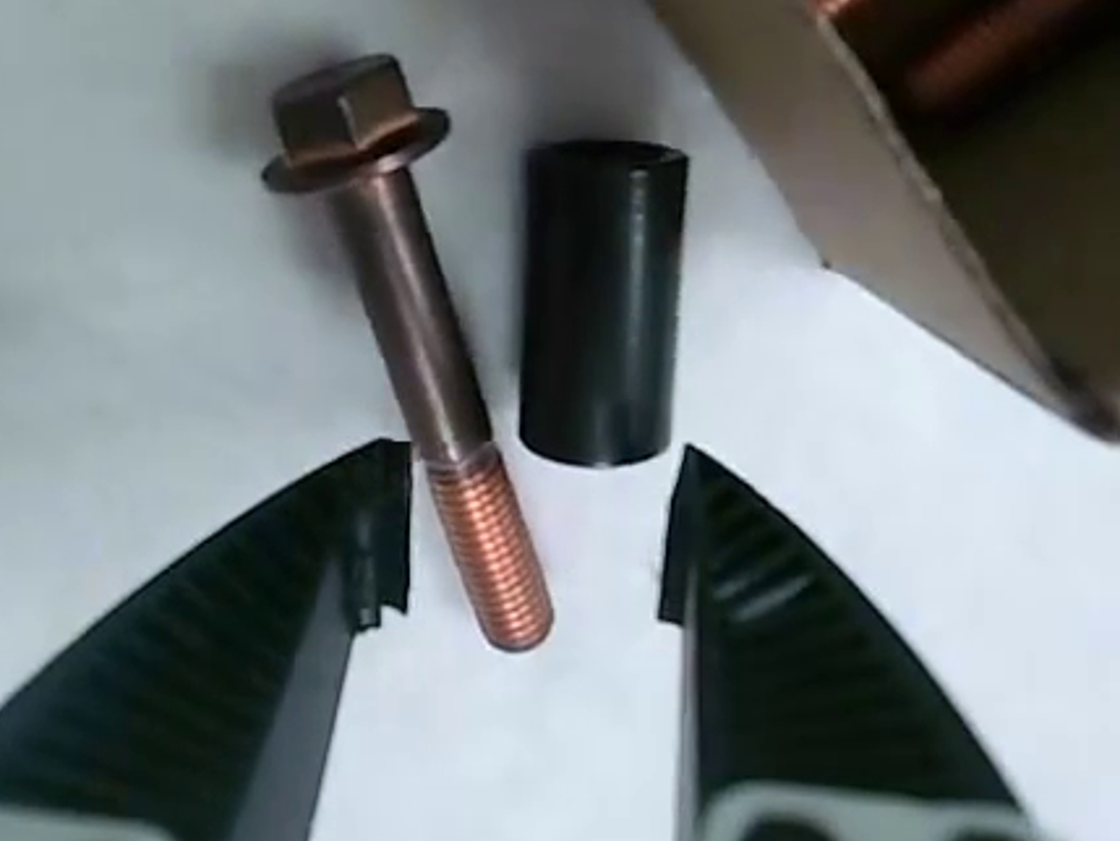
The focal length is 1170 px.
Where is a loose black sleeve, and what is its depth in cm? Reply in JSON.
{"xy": [609, 301], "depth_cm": 12.7}
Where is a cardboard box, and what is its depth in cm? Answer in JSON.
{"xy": [818, 147], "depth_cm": 10.5}
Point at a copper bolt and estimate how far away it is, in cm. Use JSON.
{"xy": [405, 330], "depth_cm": 12.8}
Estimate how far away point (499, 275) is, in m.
0.139
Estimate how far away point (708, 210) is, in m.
0.139
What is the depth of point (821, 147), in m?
0.104
